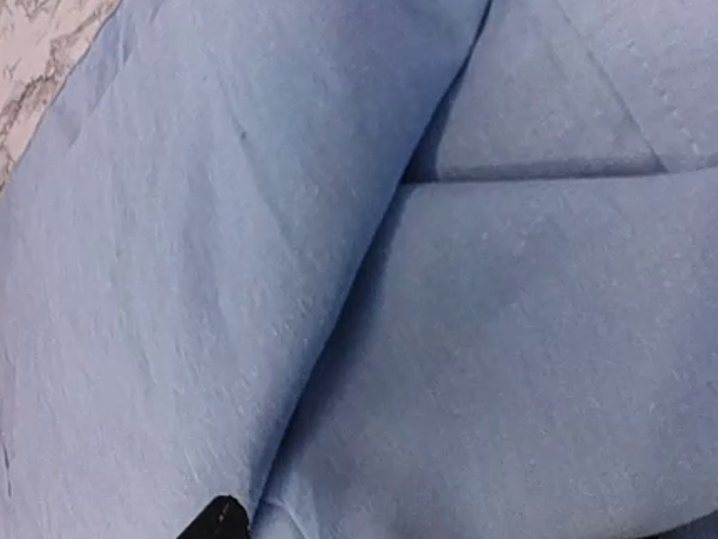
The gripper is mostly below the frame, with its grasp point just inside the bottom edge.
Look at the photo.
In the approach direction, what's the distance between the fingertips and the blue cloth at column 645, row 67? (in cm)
About 3.9 cm
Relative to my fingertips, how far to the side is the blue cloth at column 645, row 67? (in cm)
Right by 4.5 cm
